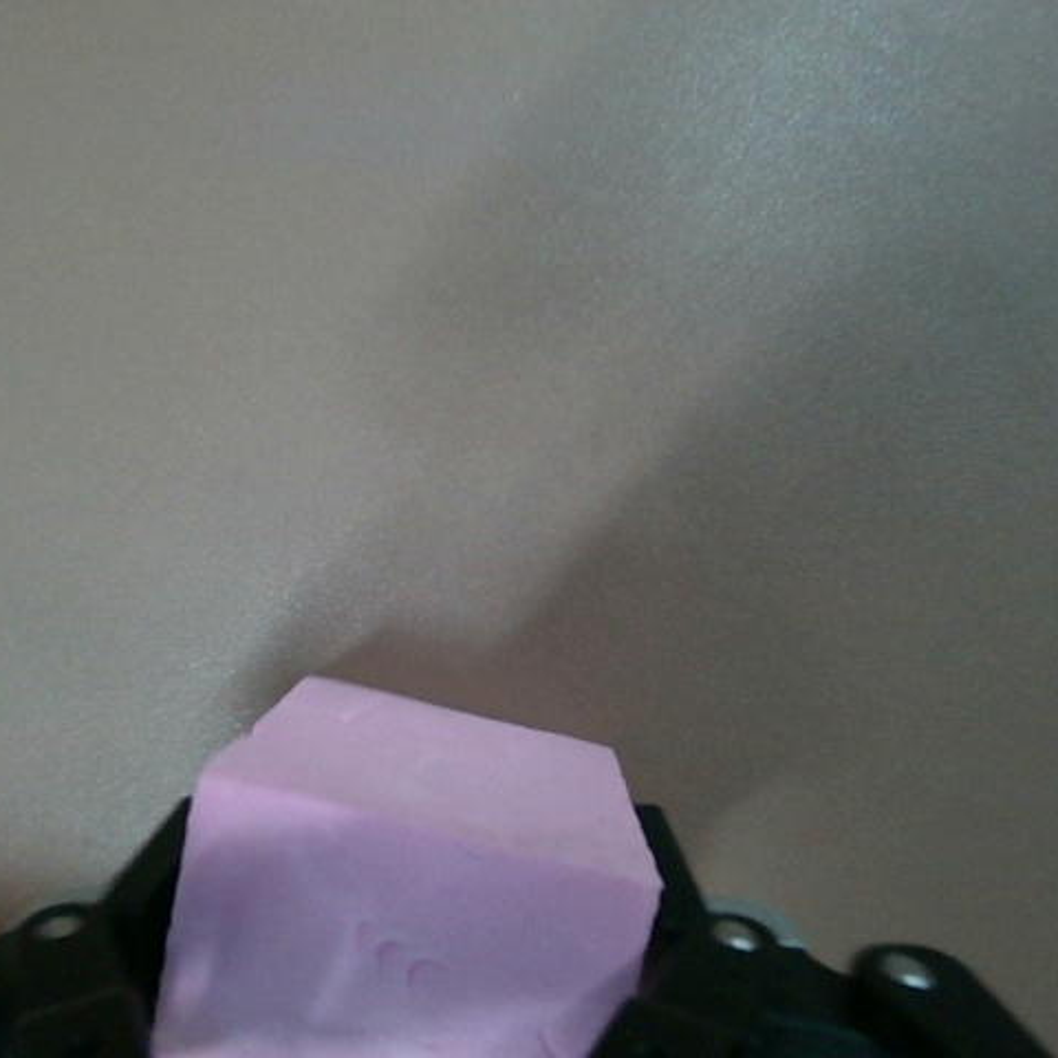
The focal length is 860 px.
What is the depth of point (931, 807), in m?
0.166
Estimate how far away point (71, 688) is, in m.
0.179
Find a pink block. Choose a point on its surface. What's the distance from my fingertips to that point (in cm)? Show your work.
Where the fingertips would meet: pixel (420, 861), depth: about 16.4 cm
Pink block: pixel (415, 880), depth: about 11.6 cm
Ahead = object depth - fingertip depth = 11.6 - 16.4 = -4.8 cm
Right of the fingertips: about 0.2 cm
Down from the fingertips: about -1.6 cm
Distance = sqrt(ahead^2 + right^2 + down^2) = sqrt((-4.8)^2 + 0.2^2 + (-1.6)^2) = 5.1 cm
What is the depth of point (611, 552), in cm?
16.8
